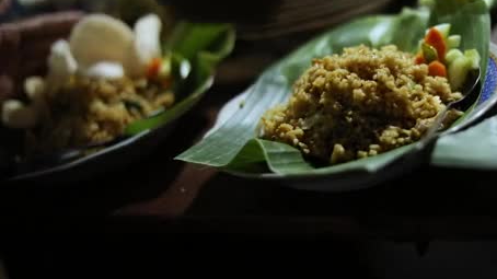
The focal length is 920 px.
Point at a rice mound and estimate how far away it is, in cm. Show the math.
Pixel: (360, 104)
Opposite edges: (262, 126), (459, 93)
Size in the image = √((459 - 262)² + (126 - 93)²) = 200 px
Real size ≈ 15.4 cm
Depth = focal length × real size / size in the image = 920 × 15.4 / 200 = 70.8 cm
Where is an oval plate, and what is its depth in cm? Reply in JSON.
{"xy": [404, 162], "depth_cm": 65.8}
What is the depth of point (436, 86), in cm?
72.2
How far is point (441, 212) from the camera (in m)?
0.663
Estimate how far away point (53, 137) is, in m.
0.842
